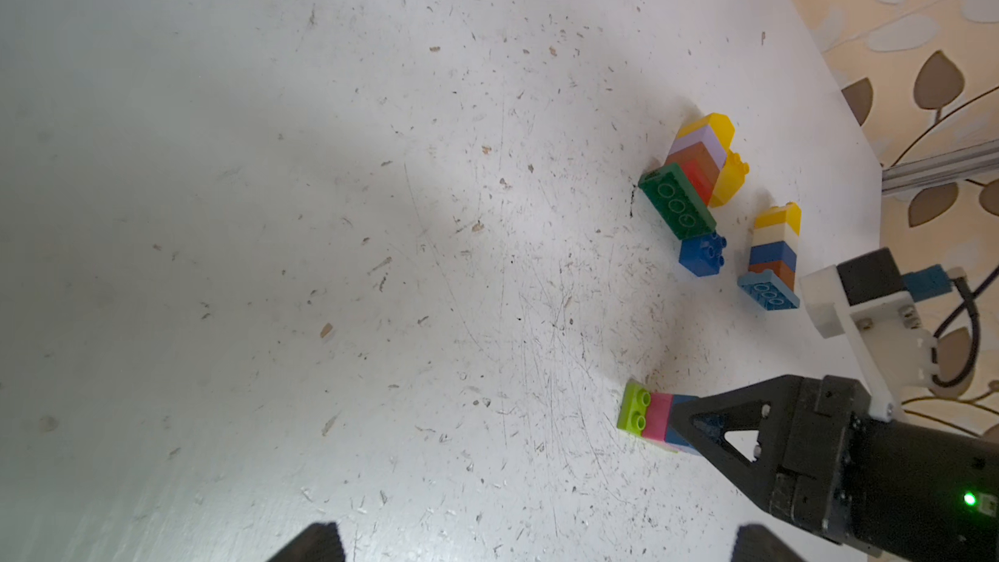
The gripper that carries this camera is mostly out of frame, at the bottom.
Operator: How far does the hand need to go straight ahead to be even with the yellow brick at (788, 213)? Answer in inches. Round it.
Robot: about 14 inches
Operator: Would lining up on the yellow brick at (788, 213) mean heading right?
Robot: yep
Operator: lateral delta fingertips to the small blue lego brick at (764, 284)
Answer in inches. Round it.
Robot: 9 inches right
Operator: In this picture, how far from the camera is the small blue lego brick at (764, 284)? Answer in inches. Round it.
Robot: about 15 inches
